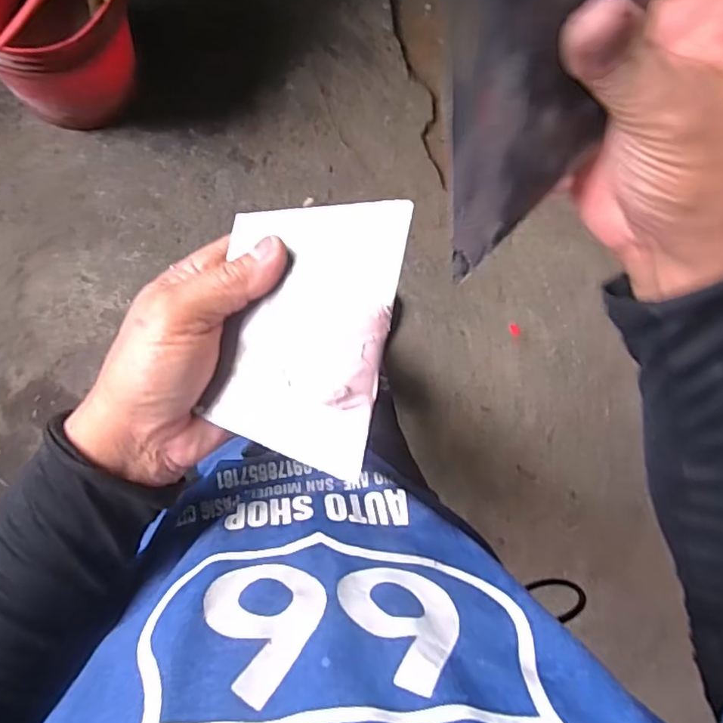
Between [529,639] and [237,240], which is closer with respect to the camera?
[529,639]

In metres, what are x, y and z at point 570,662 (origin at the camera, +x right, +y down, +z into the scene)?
(0.078, 0.114, 0.231)

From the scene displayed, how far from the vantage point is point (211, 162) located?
124.0 cm

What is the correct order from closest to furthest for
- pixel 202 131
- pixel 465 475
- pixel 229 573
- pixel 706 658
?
pixel 229 573
pixel 706 658
pixel 202 131
pixel 465 475

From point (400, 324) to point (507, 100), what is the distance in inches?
46.08

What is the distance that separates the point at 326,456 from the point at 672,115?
17.9cm

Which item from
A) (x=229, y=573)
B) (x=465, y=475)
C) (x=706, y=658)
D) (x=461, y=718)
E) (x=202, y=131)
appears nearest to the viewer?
(x=461, y=718)

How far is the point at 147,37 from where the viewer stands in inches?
47.16

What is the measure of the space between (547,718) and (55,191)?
130.7 centimetres

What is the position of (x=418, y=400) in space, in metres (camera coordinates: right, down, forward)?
(0.131, 0.089, 1.376)

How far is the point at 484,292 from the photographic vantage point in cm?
139.6

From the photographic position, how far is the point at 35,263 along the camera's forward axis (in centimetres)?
110.9

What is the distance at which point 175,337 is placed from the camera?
0.758 feet

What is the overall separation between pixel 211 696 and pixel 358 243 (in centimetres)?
18.3

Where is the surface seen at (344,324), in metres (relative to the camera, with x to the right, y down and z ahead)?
(-0.008, -0.017, 0.237)

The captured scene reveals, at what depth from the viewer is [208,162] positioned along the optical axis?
4.066 ft

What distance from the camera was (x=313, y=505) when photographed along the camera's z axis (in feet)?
1.054

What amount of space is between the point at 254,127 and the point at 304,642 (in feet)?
4.098

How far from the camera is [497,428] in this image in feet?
4.698

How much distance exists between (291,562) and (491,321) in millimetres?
1201

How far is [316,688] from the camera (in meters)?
0.200

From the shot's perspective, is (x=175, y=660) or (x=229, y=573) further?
(x=229, y=573)

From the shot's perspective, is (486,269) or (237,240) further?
(486,269)
